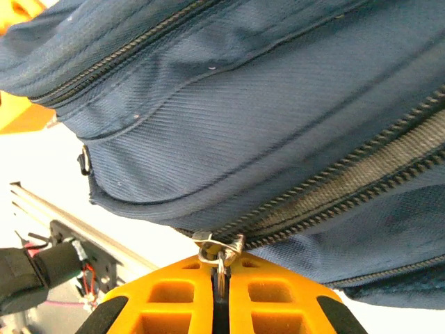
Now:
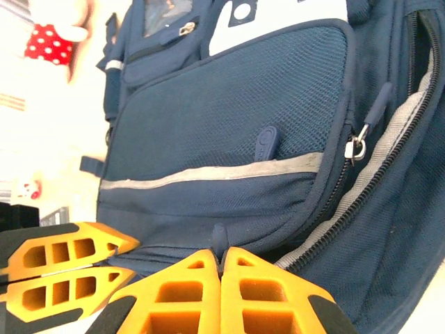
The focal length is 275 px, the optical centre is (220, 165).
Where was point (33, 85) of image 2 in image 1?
out of view
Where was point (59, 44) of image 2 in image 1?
out of view
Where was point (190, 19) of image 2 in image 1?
out of view
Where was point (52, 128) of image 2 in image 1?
out of view
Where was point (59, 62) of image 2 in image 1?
out of view
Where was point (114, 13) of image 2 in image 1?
out of view
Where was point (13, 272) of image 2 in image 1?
out of view
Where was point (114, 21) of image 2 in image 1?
out of view
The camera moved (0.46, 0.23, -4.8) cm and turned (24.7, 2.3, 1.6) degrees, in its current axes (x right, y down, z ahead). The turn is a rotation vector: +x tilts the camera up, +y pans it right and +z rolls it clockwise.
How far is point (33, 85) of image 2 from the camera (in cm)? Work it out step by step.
In image 1: out of view, so can't triangulate
Depth by eye ≈ 62.5 cm
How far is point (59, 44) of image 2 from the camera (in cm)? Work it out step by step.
In image 1: out of view, so can't triangulate
Depth by eye ≈ 49.1 cm
